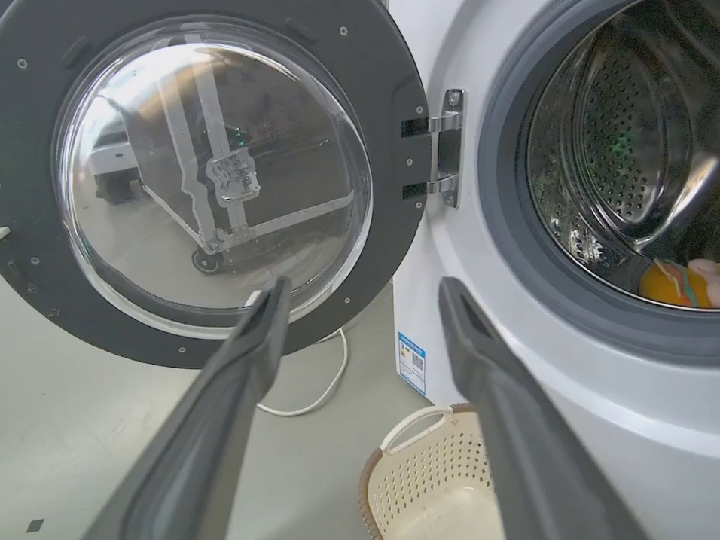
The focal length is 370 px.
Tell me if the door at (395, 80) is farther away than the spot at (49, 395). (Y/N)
N
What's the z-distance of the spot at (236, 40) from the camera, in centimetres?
30.3 centimetres
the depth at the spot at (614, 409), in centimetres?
38.5 centimetres
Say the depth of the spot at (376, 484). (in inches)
18.4 inches
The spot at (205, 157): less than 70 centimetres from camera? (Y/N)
Y
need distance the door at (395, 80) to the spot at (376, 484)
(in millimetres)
477 millimetres
